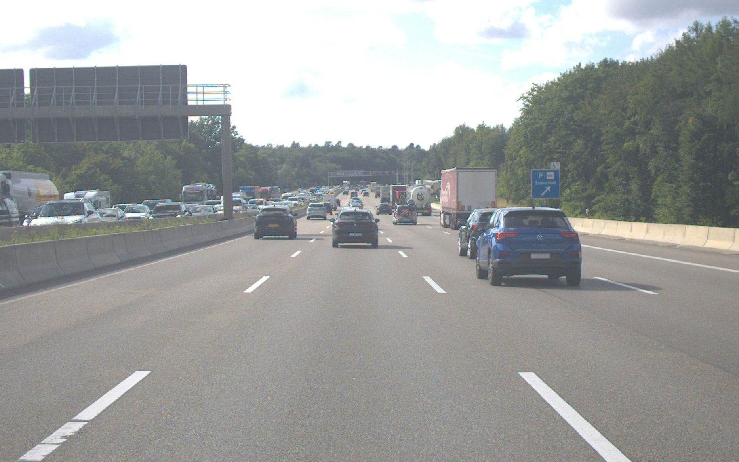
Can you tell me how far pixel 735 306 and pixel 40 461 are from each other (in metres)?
14.9

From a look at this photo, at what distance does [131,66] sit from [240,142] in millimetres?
7812

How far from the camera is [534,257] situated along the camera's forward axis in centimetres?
2526

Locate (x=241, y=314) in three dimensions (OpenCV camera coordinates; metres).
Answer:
(-1.79, 1.16, 19.38)

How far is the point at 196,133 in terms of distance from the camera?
79.8 m

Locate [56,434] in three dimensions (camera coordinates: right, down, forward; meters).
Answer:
(-2.11, 1.36, 9.34)

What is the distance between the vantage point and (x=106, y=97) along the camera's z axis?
78.4 m

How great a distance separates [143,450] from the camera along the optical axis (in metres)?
8.74

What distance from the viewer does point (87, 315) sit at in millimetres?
19181

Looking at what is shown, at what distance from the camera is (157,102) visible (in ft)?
257

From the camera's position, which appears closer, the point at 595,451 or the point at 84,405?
the point at 595,451

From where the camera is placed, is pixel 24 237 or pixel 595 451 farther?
pixel 24 237

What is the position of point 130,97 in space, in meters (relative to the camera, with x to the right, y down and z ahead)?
(-13.53, -7.52, 78.32)

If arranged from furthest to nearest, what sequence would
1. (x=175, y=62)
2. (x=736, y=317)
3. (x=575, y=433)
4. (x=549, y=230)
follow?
(x=175, y=62) > (x=549, y=230) > (x=736, y=317) > (x=575, y=433)

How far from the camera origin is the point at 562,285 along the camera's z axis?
26.8 m

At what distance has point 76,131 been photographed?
262ft

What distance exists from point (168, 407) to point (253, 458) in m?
2.34

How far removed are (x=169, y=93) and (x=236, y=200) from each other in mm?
7430

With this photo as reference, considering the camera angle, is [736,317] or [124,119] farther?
[124,119]

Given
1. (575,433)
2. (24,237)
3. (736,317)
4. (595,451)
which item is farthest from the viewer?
(24,237)

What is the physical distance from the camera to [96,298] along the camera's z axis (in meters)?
22.8

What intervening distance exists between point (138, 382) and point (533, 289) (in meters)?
14.3

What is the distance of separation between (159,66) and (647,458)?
241 ft
